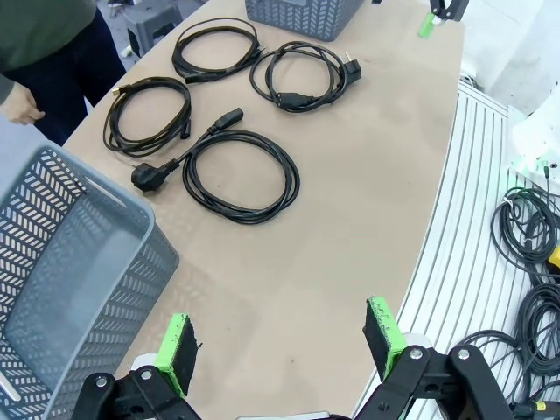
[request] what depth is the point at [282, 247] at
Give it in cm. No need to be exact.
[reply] 40 cm
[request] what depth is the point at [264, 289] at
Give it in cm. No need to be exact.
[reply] 38 cm
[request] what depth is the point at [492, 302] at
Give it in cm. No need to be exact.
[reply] 51 cm
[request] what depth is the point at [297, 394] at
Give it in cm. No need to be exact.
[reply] 33 cm
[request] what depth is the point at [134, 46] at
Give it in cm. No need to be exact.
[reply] 163 cm
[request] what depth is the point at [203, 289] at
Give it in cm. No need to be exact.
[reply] 38 cm
